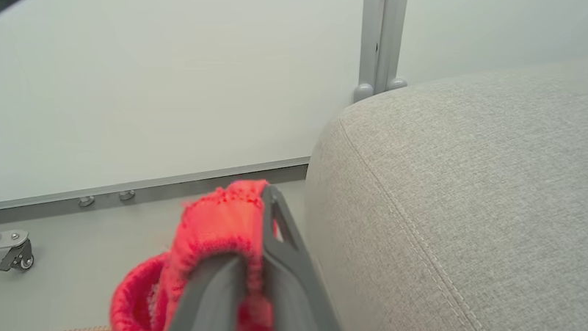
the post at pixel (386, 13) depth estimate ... 0.688 m
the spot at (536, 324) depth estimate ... 0.225 m
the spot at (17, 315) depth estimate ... 0.590 m
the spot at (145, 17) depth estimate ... 0.593 m
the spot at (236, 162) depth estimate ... 0.802 m
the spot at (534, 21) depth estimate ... 0.754 m
